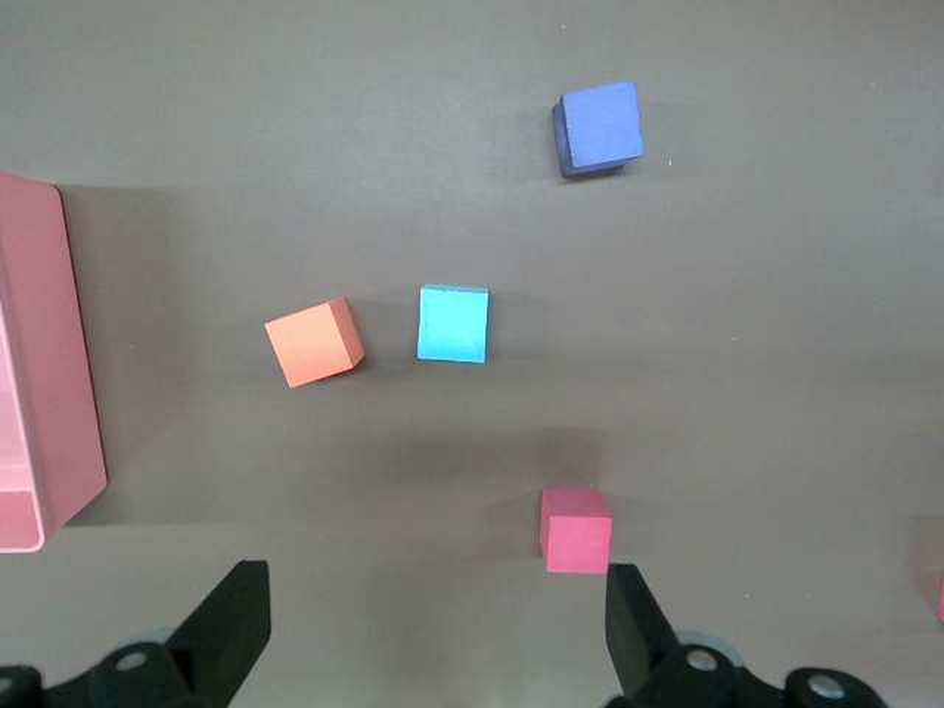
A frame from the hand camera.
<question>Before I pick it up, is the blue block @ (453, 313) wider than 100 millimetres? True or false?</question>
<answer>False.</answer>
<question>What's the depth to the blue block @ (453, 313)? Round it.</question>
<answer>49 centimetres or so.</answer>
